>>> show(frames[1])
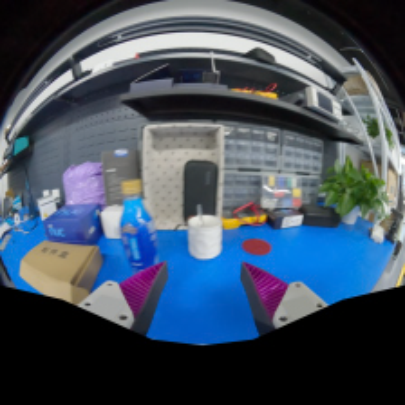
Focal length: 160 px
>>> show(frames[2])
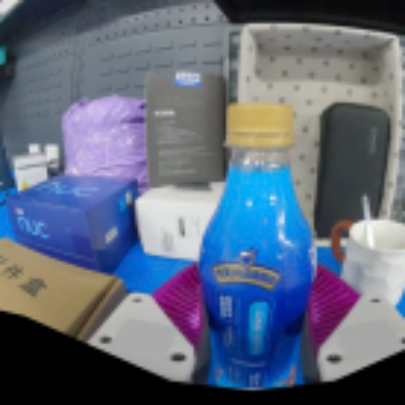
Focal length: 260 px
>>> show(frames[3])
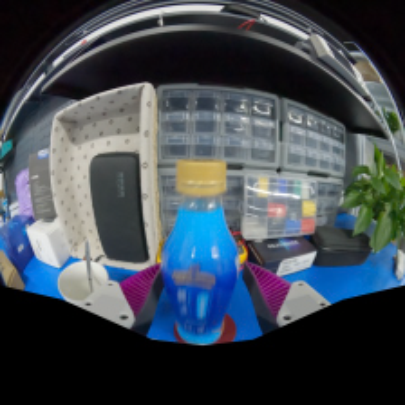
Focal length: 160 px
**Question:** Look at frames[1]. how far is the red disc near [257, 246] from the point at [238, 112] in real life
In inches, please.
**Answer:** I get 21.5 in.

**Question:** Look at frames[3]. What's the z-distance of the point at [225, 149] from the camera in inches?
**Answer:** I'd estimate 12.8 in.

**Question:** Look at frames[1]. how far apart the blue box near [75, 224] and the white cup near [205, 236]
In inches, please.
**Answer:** Estimated: 14.5 in.

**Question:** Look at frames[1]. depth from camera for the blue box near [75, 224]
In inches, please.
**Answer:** Its depth is about 13.0 in.

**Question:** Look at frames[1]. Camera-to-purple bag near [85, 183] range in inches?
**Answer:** The camera is 18.6 in from the purple bag near [85, 183].

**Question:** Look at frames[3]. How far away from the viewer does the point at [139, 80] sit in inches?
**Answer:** Looks like 12.3 in.

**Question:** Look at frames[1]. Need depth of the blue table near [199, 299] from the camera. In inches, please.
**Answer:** I'd say 10.4 in.

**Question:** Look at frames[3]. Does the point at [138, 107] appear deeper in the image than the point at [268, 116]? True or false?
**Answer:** False.

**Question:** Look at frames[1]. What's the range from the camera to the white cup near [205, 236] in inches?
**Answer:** 14.2 in, roughly.

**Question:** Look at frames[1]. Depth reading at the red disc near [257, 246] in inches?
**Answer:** 17.0 in from the camera.

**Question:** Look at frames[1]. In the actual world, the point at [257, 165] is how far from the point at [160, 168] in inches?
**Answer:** Looks like 14.8 in.

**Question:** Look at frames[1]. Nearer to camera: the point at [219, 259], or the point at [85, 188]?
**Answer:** The point at [219, 259], I think.

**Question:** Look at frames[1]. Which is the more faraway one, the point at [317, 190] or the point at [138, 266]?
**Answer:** That would be the point at [317, 190].

